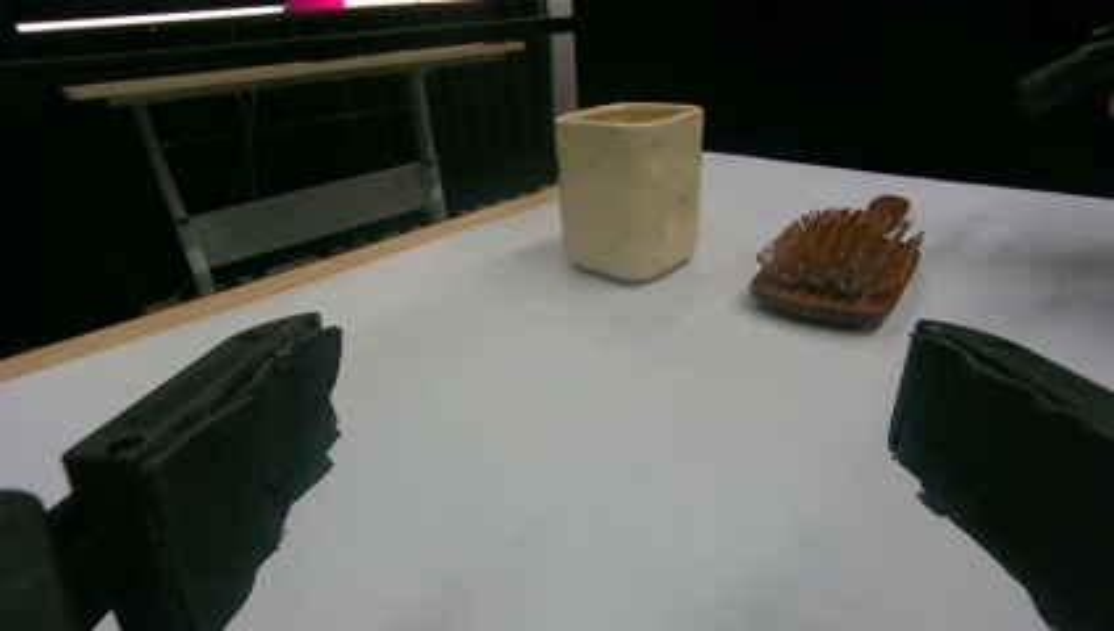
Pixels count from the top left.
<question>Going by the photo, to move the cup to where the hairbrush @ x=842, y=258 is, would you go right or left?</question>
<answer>right</answer>
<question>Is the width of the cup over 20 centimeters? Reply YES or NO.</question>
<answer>NO</answer>
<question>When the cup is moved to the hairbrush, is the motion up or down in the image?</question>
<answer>down</answer>
